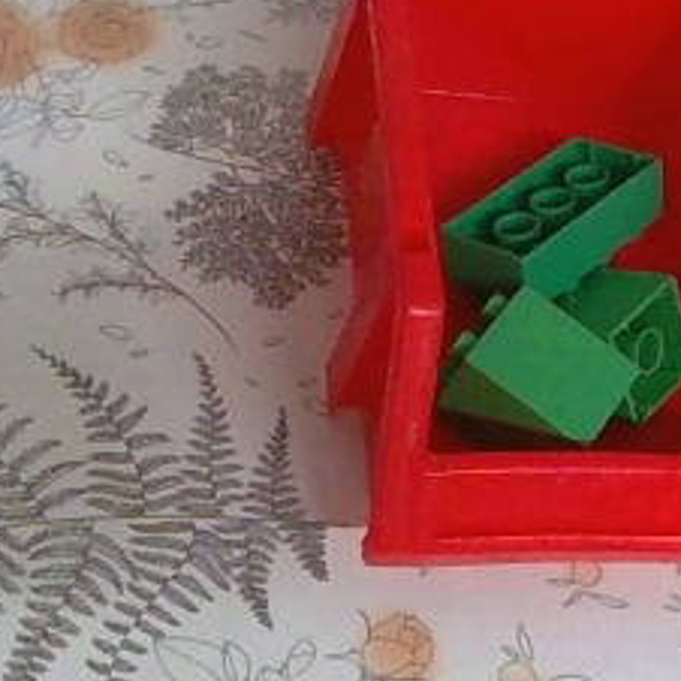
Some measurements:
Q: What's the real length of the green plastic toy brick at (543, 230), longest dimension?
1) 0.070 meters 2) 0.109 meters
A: 1
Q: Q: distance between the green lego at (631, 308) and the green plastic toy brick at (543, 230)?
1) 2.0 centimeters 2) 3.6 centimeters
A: 2
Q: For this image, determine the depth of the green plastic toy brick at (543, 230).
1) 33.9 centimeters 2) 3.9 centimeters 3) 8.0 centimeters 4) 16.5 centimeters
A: 1
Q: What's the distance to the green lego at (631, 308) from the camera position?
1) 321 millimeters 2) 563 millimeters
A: 1
